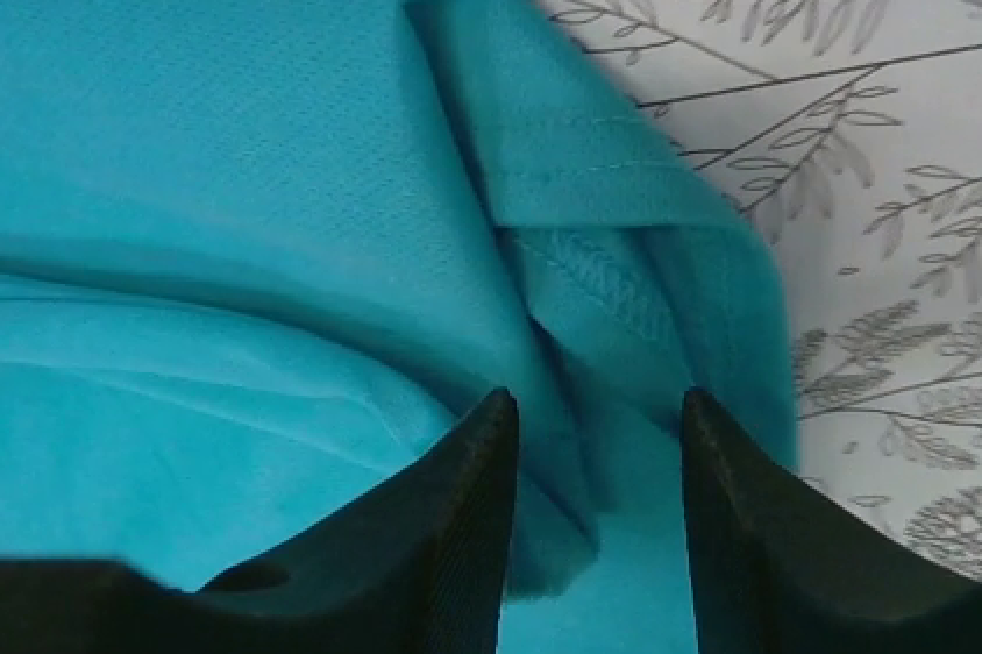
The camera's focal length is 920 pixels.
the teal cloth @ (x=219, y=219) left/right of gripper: left
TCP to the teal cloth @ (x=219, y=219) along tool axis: 3.1 cm
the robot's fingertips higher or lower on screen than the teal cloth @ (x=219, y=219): lower
